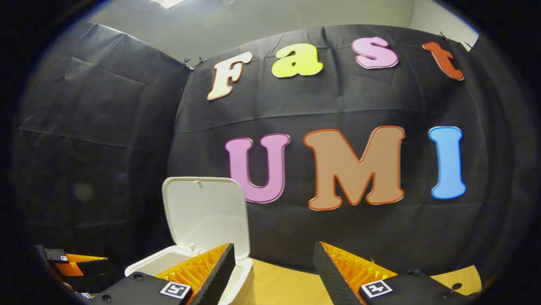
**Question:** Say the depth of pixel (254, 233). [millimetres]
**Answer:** Maybe 651 mm.

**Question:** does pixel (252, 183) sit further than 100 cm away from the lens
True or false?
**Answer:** False

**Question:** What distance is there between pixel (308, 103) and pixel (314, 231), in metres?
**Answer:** approx 0.519 m

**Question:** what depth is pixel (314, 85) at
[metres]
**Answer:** 0.664 m or so.

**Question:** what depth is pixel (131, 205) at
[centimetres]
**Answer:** Its depth is about 76.5 cm.

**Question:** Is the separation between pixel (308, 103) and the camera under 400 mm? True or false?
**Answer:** False

